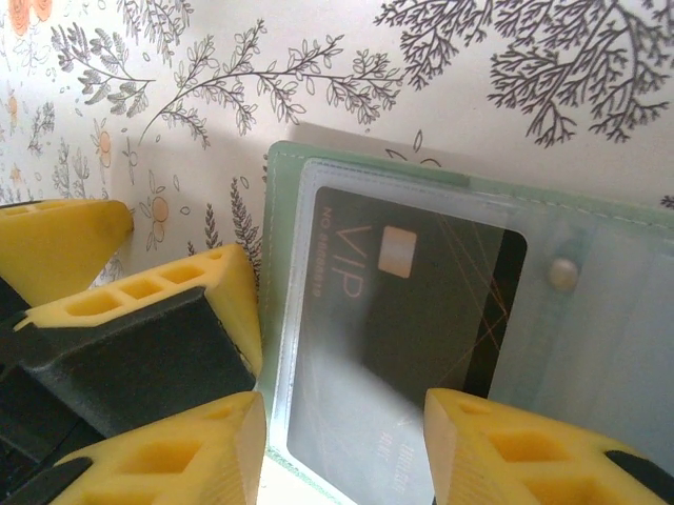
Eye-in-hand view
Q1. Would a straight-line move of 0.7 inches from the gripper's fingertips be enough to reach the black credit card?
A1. nope

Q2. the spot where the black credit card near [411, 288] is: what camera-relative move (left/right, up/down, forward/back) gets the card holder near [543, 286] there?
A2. 0.9 inches to the left, 0.1 inches down, 0.6 inches forward

